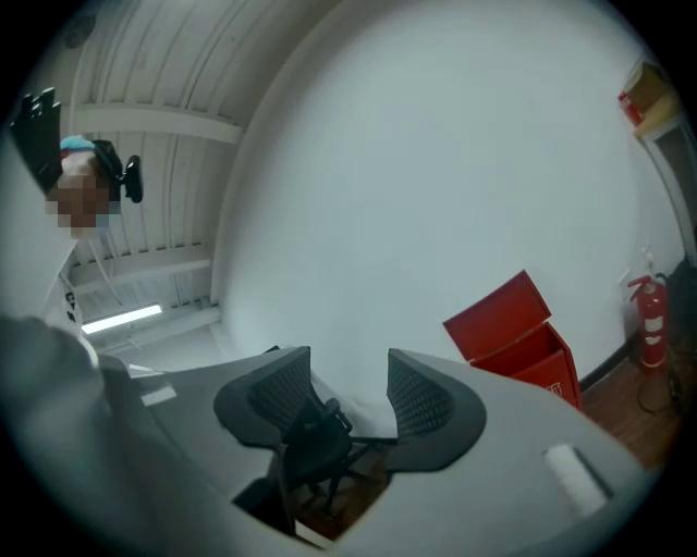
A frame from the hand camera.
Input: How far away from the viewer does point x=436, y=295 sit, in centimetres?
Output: 50.6 centimetres
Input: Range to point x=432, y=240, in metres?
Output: 0.481 metres
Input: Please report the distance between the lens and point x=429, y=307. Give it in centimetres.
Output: 52.5 centimetres
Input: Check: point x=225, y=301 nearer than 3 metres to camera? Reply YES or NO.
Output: YES
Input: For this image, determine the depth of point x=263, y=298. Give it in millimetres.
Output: 1141 millimetres
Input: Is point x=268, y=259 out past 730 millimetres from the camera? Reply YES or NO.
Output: YES
